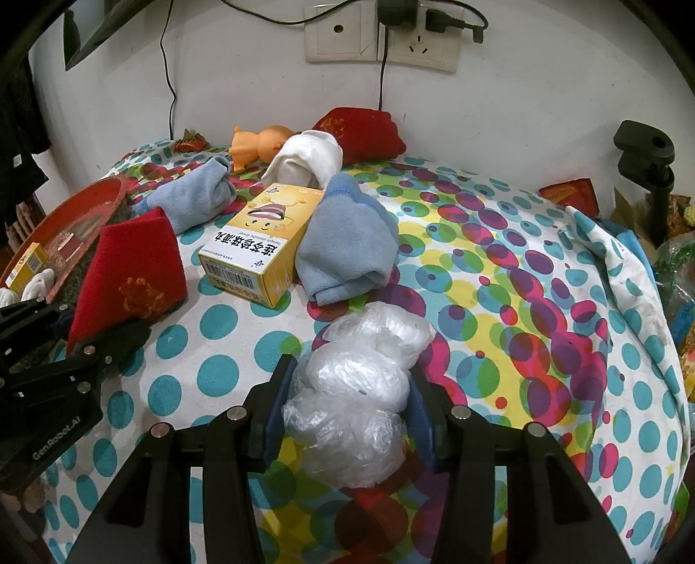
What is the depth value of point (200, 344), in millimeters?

I'd say 135 millimeters.

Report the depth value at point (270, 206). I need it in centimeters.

Depth: 16.5 centimeters.

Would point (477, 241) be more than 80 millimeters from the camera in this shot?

yep

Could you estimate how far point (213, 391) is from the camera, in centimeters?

The depth is 11.8 centimeters.

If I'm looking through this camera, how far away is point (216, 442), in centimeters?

Roughly 6.2 centimeters.

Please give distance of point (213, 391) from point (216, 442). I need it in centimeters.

It comes to 6.5 centimeters.

